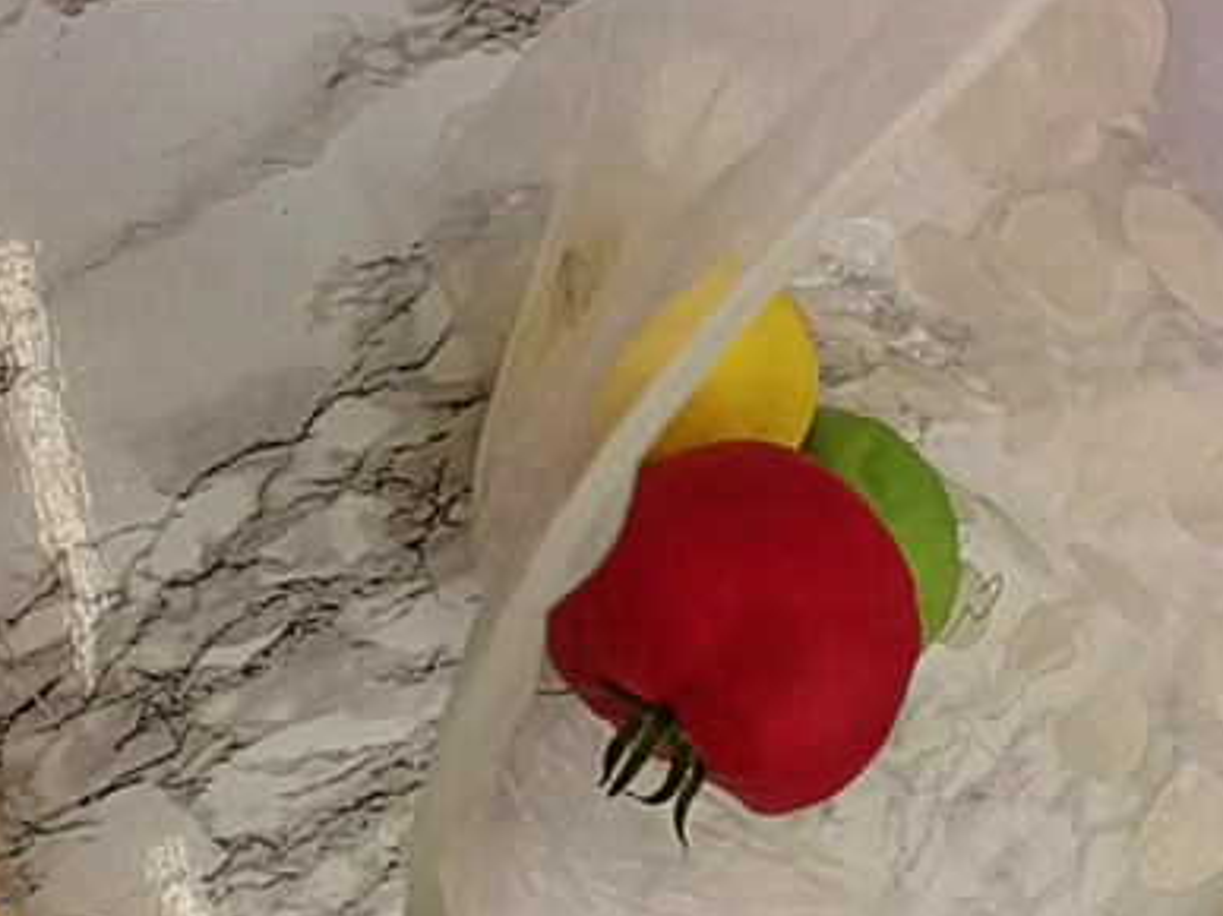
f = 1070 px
Compare the yellow lemon with the red fruit: which one is closer to the camera?
[a] the red fruit [b] the yellow lemon
-> a
Tell me how wide the red fruit is.
[a] 6.4 cm [b] 1.9 cm [c] 11.9 cm [d] 3.5 cm
-> a
